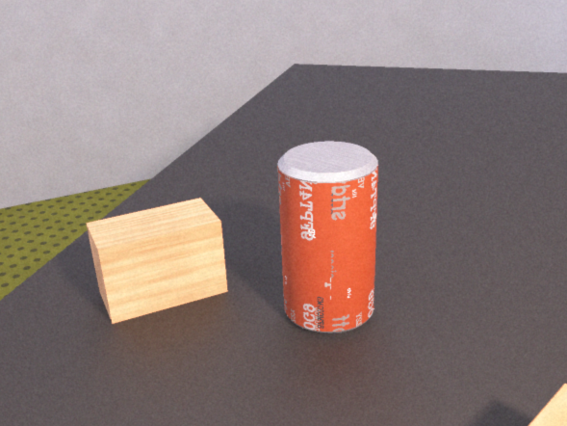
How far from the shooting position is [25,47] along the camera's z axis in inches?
91.95

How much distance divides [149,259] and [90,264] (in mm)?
112

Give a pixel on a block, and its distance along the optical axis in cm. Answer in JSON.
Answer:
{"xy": [158, 258], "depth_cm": 46.9}

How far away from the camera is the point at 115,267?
457mm

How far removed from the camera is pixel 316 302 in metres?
0.437

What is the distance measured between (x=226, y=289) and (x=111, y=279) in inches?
3.62

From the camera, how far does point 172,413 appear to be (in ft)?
1.268

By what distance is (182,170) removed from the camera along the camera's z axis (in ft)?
2.433

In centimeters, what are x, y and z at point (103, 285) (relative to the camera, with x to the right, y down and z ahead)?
(-13.2, 5.3, 47.0)

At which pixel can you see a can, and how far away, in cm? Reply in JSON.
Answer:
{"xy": [328, 234], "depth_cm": 41.3}

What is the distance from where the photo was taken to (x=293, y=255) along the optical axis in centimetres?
43.2

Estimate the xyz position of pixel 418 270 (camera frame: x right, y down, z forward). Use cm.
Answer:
(11.0, 4.7, 52.4)

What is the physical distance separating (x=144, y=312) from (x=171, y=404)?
0.340 feet

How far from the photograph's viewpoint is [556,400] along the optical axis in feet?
1.042

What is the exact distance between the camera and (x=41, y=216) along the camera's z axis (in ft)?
7.998
